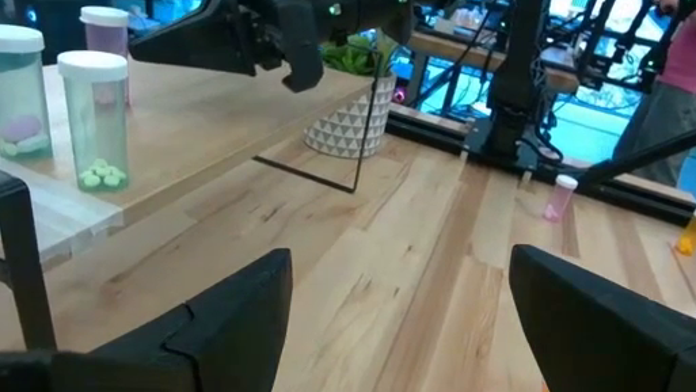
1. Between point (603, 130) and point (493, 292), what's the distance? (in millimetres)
Roughly 3495 mm
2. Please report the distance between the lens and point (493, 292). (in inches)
Roughly 17.5 in
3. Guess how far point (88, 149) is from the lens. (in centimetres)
Roughly 20.6 cm
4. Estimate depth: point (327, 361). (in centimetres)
Roughly 33.5 cm
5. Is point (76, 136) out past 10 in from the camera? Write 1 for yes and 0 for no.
0
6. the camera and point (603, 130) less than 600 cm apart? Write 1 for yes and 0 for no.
1
